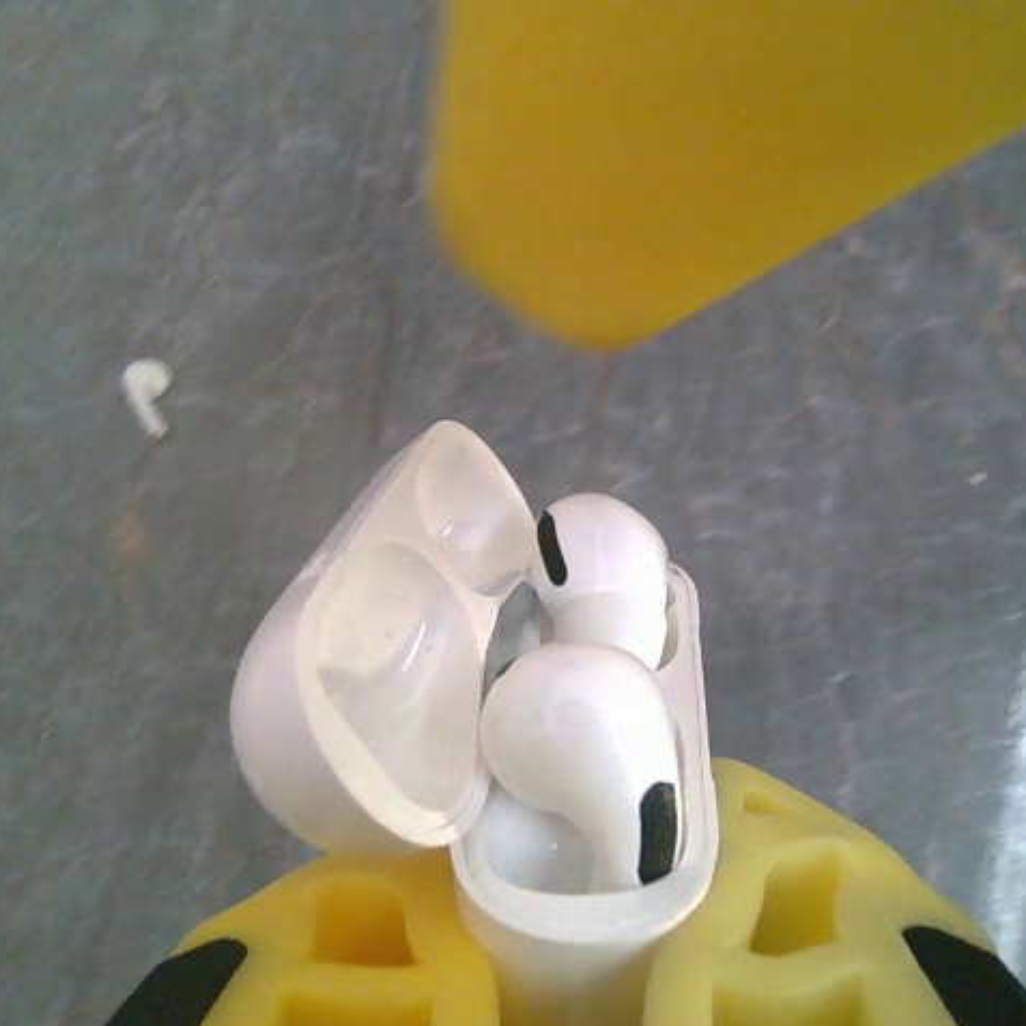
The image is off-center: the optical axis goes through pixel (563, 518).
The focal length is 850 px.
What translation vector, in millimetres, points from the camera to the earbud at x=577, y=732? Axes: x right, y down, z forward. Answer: (1, 16, 63)
